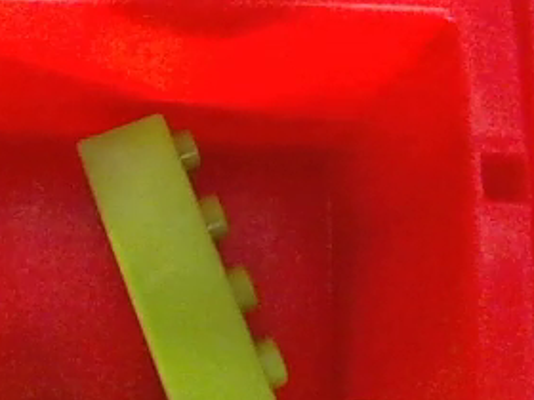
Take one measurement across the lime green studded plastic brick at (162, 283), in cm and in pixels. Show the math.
Physical size ~ 1.9 cm
Edges: (130, 295), (220, 262)
Size in the image = sqrt((220 - 130)**2 + (295 - 262)**2) = 96 px
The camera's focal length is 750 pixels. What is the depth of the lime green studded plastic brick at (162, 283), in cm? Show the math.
Depth = focal length * physical size / size in the image = 750 * 1.9 / 96 = 14.8 cm
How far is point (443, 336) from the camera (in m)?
0.12
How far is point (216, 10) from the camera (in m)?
0.12
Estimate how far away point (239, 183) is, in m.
0.18
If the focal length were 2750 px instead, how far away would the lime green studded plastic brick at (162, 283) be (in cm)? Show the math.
Depth = focal length * physical size / size in the image = 2750 * 1.9 / 96 = 54.4 cm
